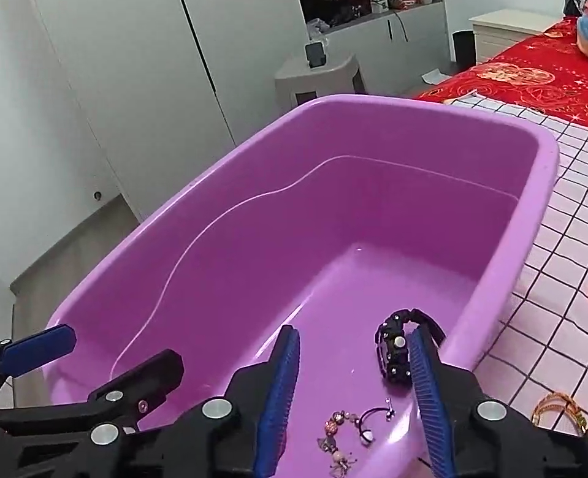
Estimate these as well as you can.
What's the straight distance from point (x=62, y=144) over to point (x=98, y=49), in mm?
about 745 mm

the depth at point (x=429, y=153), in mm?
about 316 mm

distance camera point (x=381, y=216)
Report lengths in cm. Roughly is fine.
about 41 cm

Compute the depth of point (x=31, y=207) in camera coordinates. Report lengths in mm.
about 1686 mm

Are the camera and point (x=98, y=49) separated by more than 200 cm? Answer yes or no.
no

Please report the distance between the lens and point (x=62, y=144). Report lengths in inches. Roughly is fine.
about 65 in

